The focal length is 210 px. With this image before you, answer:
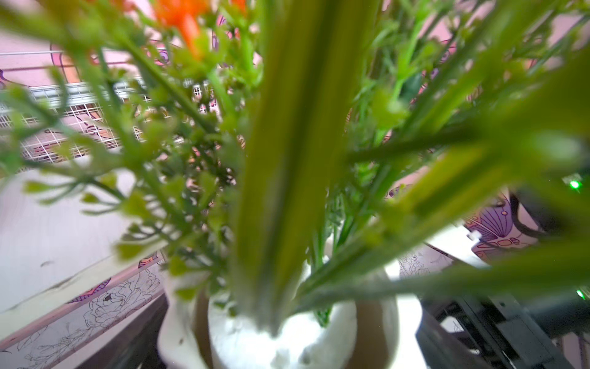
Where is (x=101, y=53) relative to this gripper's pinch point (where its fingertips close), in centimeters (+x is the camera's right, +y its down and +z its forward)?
(-4.0, -7.7, -5.0)

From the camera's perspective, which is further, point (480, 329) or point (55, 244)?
point (480, 329)

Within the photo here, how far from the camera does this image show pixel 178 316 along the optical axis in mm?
71

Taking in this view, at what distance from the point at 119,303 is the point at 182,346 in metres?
0.564

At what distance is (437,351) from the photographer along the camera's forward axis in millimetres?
67

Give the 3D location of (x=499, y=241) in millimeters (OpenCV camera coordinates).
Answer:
(508, 135, 488)

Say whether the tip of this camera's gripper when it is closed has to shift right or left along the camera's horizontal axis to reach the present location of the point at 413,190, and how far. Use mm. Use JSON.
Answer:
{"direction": "right", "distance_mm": 29}

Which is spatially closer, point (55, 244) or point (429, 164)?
point (429, 164)

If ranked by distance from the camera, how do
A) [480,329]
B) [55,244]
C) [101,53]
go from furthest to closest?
[480,329], [55,244], [101,53]

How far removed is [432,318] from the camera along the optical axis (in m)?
0.075

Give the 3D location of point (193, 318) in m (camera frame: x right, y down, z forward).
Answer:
(-0.032, 0.045, 0.072)

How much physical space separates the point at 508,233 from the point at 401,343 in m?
0.623

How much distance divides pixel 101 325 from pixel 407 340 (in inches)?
23.58

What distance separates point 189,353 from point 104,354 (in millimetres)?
22

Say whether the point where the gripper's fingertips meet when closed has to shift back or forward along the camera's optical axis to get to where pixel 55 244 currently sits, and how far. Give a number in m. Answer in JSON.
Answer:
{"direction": "forward", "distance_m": 0.048}

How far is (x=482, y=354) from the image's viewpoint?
179 millimetres

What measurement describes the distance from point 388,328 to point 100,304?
24.89 inches

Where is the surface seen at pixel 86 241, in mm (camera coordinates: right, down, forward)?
(-140, 41, 146)

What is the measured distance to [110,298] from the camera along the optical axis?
47.6 cm

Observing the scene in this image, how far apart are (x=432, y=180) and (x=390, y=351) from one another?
0.062 metres

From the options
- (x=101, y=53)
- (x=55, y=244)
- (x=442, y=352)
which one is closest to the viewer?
(x=101, y=53)

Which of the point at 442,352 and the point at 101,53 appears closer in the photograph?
the point at 101,53

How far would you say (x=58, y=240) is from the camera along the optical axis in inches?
5.76

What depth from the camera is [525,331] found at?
0.149 m

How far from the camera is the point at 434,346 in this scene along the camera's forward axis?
6.9 centimetres

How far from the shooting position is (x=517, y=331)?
15.2 cm

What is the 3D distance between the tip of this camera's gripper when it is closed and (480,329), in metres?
0.188
